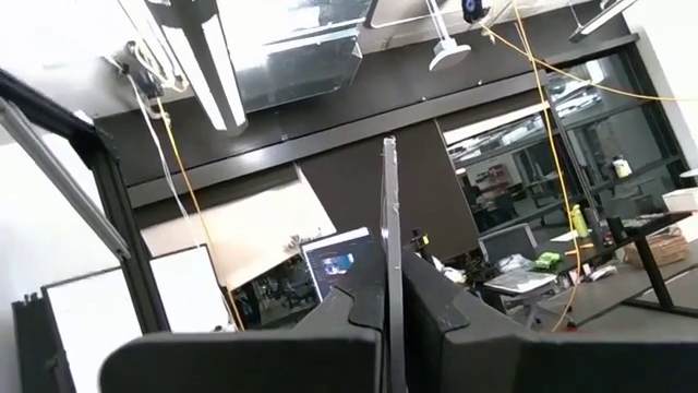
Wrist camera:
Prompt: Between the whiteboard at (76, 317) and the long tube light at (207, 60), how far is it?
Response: 1.67 m

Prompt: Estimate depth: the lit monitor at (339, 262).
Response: 1.28 m

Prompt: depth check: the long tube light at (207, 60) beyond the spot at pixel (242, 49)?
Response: No

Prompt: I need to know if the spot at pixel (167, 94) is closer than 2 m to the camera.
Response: No

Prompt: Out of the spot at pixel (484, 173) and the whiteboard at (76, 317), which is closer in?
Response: The whiteboard at (76, 317)

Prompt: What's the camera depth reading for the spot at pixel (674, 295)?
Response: 2.78 m

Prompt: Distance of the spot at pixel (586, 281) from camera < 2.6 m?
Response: No

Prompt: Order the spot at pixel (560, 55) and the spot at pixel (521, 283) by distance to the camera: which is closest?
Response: The spot at pixel (521, 283)

